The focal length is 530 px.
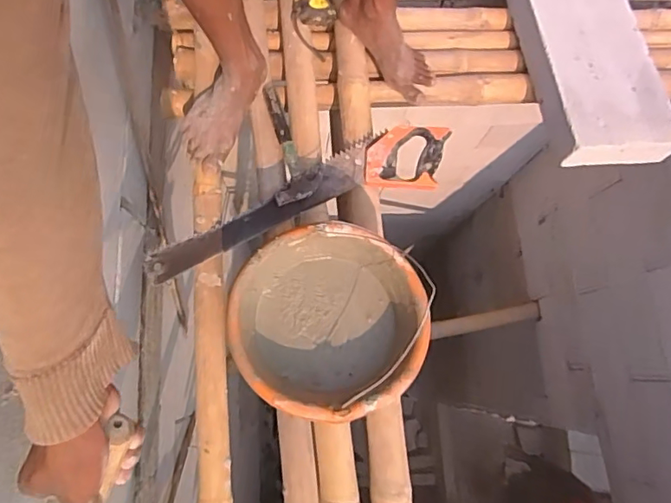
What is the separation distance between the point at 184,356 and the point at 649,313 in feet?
4.26

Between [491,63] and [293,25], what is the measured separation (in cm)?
40.8

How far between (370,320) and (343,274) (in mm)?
75

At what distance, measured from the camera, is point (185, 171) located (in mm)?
1313

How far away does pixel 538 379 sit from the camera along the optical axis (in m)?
2.49

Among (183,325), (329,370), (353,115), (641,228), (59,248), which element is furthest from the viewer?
(641,228)

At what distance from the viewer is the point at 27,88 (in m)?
0.27

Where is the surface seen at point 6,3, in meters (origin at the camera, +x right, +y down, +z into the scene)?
(-0.157, -0.118, 0.232)

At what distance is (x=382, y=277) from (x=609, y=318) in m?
1.28

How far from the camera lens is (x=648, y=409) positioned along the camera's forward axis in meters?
1.62

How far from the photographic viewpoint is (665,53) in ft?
3.64

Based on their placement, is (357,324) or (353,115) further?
(353,115)

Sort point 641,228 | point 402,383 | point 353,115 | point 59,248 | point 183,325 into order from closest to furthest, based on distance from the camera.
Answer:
point 59,248 → point 402,383 → point 353,115 → point 183,325 → point 641,228

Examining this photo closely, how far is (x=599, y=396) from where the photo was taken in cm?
181.4

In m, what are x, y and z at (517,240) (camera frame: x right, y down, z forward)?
(0.800, -0.063, 2.441)

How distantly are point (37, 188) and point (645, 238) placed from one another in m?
1.67

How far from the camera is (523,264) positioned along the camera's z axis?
2.36 metres

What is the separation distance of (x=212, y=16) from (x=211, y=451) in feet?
2.12

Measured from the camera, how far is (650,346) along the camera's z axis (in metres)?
1.61

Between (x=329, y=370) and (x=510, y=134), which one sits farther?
(x=510, y=134)

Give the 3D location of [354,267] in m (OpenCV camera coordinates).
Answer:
(0.025, 0.020, 0.781)

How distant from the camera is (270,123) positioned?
3.009 ft
